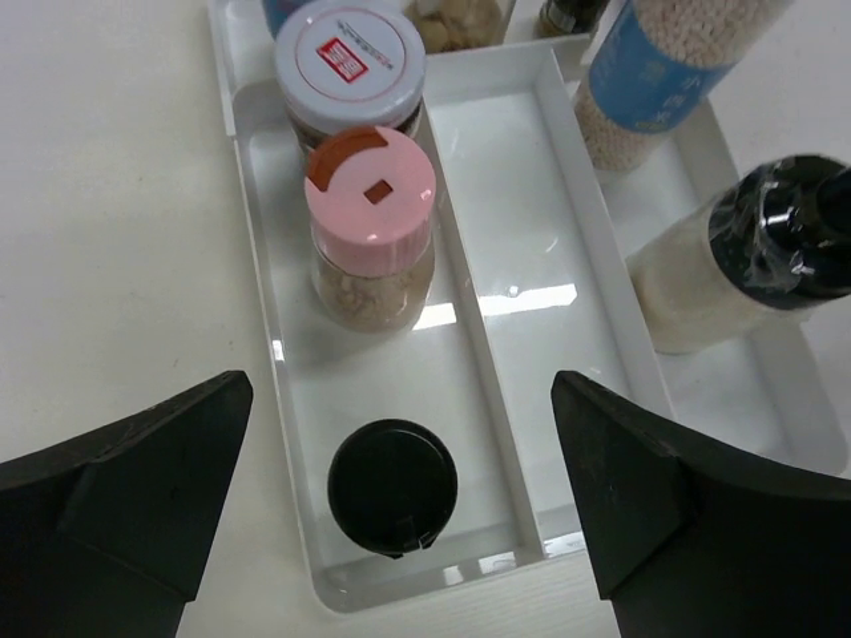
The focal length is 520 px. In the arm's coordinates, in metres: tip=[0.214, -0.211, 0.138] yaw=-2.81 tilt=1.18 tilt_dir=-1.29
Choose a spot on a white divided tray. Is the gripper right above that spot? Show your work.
White divided tray: at (529, 298)
Going straight down, the gripper lands at: (379, 428)
Error right in the image ≈ 0.083 m
Error up in the image ≈ 0.072 m
Image right, in the arm's axes = (cos(yaw), sin(yaw)) = (cos(-2.81), sin(-2.81)) = (-0.946, -0.326)
Image up, in the arm's axes = (-sin(yaw), cos(yaw)) = (0.326, -0.946)
Move = error right × image right + error up × image up = 0.083 × (-0.946, -0.326) + 0.072 × (0.326, -0.946) = (-0.055, -0.095) m
Target = tip + move = (0.214, -0.211) + (-0.055, -0.095) = (0.159, -0.306) m
Distance to move = √((-0.055)² + (-0.095)²) = 0.110 m
Lined up (within 0.02 m)? 0.110 ≥ 0.02, so no
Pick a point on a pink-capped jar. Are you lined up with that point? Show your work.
Pink-capped jar: at (370, 182)
Going straight down, the gripper lands at: (379, 428)
Error right in the image ≈ -0.010 m
Error up in the image ≈ 0.073 m
Image right, in the arm's axes = (cos(yaw), sin(yaw)) = (cos(-2.81), sin(-2.81)) = (-0.946, -0.326)
Image up, in the arm's axes = (-sin(yaw), cos(yaw)) = (0.326, -0.946)
Move = error right × image right + error up × image up = -0.010 × (-0.946, -0.326) + 0.073 × (0.326, -0.946) = (0.033, -0.066) m
Target = tip + move = (0.214, -0.211) + (0.033, -0.066) = (0.247, -0.277) m
Distance to move = √(0.033² + (-0.066)²) = 0.074 m
Lined up (within 0.02 m)? 0.074 ≥ 0.02, so no
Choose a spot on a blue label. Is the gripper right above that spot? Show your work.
Blue label: at (645, 92)
Going straight down, the gripper lands at: (379, 428)
Error right in the image ≈ 0.122 m
Error up in the image ≈ 0.152 m
Image right, in the arm's axes = (cos(yaw), sin(yaw)) = (cos(-2.81), sin(-2.81)) = (-0.946, -0.326)
Image up, in the arm's axes = (-sin(yaw), cos(yaw)) = (0.326, -0.946)
Move = error right × image right + error up × image up = 0.122 × (-0.946, -0.326) + 0.152 × (0.326, -0.946) = (-0.066, -0.184) m
Target = tip + move = (0.214, -0.211) + (-0.066, -0.184) = (0.148, -0.395) m
Distance to move = √((-0.066)² + (-0.184)²) = 0.195 m
Lined up (within 0.02 m)? 0.195 ≥ 0.02, so no
